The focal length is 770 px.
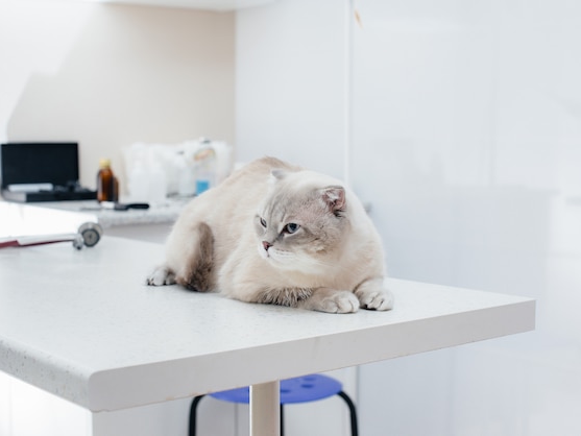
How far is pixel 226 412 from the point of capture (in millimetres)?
2432

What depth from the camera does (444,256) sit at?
266 cm

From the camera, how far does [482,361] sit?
256 centimetres

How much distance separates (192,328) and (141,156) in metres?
2.47

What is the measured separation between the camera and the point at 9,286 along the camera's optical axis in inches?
47.6

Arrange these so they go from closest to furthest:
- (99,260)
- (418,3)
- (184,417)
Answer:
(99,260) → (184,417) → (418,3)

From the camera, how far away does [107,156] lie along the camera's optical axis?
10.8ft

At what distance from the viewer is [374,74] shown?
2927 mm

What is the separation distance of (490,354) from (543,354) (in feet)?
0.68

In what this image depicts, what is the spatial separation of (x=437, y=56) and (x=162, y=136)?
1.37 m

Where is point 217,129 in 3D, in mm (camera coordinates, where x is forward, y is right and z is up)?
(3680, -349, 422)

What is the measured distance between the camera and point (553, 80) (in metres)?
2.31

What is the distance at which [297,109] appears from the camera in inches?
132

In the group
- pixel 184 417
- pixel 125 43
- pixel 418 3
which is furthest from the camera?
pixel 125 43

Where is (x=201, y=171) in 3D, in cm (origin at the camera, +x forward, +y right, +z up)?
(332, -38, 20)

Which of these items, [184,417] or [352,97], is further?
[352,97]

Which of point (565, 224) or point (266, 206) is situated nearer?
point (266, 206)

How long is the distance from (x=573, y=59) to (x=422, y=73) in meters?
0.60

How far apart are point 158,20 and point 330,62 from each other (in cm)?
84

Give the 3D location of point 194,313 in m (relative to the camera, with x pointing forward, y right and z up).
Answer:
(1.00, -0.12, -0.12)

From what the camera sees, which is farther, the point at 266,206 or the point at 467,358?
the point at 467,358

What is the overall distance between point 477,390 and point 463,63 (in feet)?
3.61

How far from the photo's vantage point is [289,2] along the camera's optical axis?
3.37 meters
